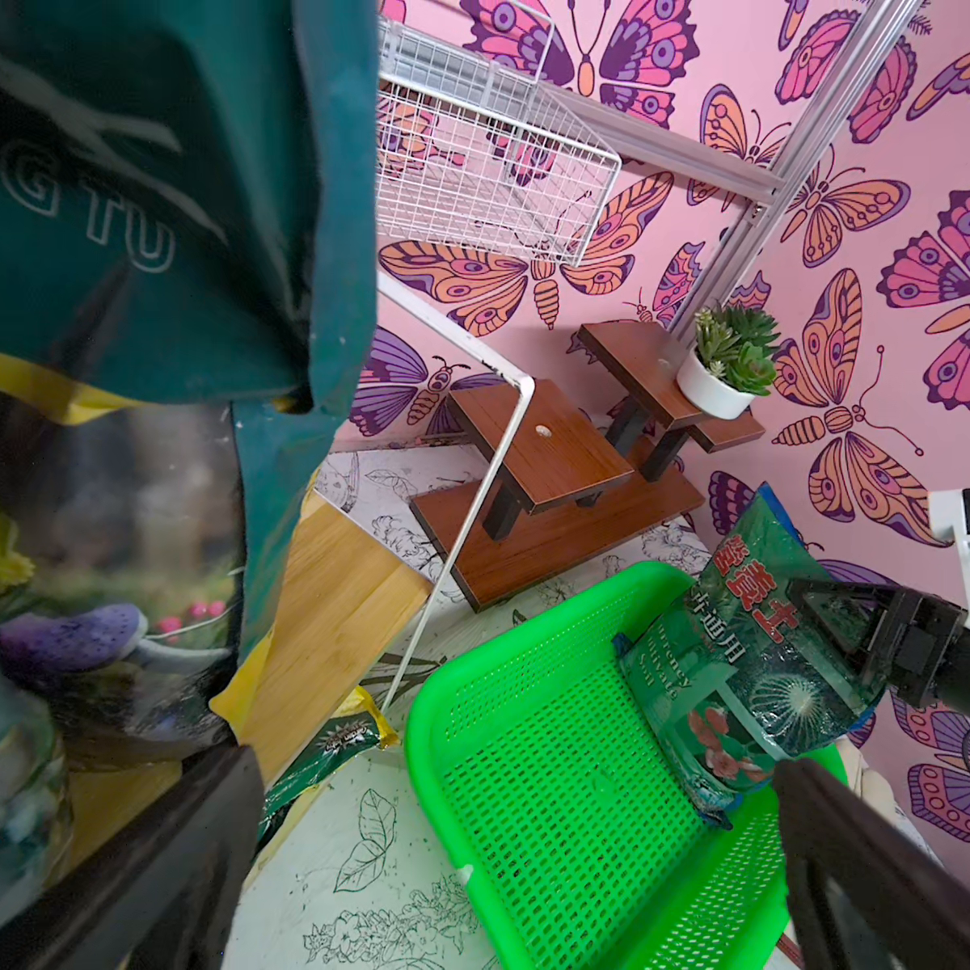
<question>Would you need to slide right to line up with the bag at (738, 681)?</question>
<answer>yes</answer>
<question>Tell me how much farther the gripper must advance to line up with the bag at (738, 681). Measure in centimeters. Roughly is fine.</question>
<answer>Still 28 centimeters.</answer>
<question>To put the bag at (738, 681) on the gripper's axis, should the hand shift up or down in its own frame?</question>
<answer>Go down.</answer>
